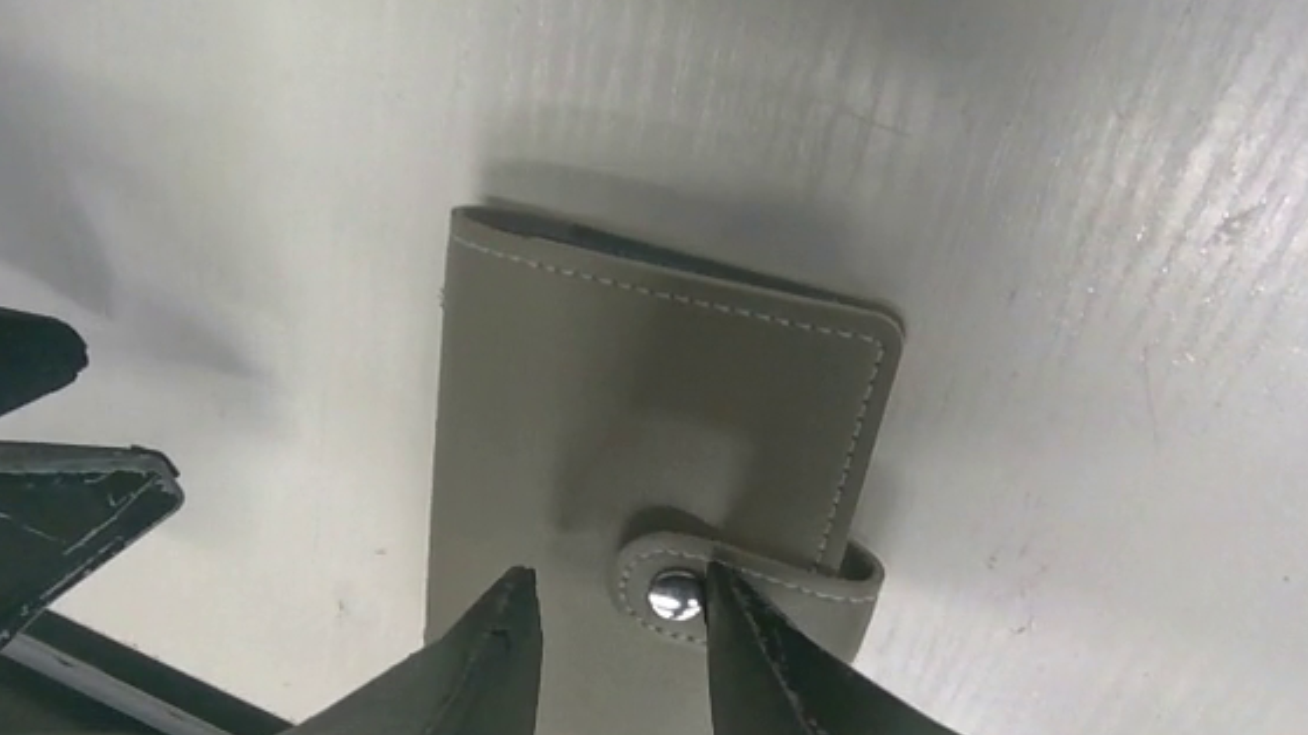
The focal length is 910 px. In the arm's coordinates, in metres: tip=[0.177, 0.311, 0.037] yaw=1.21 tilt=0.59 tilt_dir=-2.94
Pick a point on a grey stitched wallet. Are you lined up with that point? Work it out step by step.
Grey stitched wallet: at (630, 396)
Spot straight below the gripper: (650, 554)
Error right in the picture ≈ -0.003 m
Error up in the picture ≈ 0.028 m
Picture right, in the arm's axes = (cos(yaw), sin(yaw)) = (cos(1.21), sin(1.21)) = (0.353, 0.936)
Picture up, in the arm's axes = (-sin(yaw), cos(yaw)) = (-0.936, 0.353)
Move = error right * picture right + error up * picture up = -0.003 * (0.353, 0.936) + 0.028 * (-0.936, 0.353) = (-0.027, 0.007) m
New position = tip + move = (0.177, 0.311) + (-0.027, 0.007) = (0.150, 0.318) m
Length of the move = sqrt((-0.027)^2 + 0.007^2) = 0.028 m
Lined up (within 0.02 m)? 0.028 >= 0.02, so no
